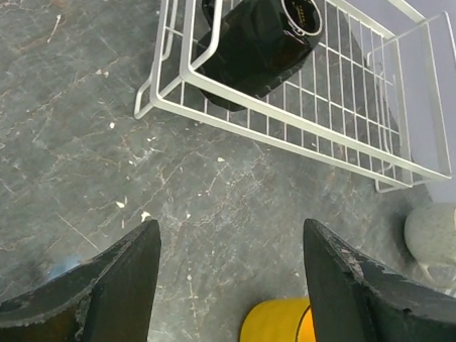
Relative to my fingers, the black cup is on my right.
Only counting the approach direction, the black cup is forward of the fingertip plane by 0.207 meters.
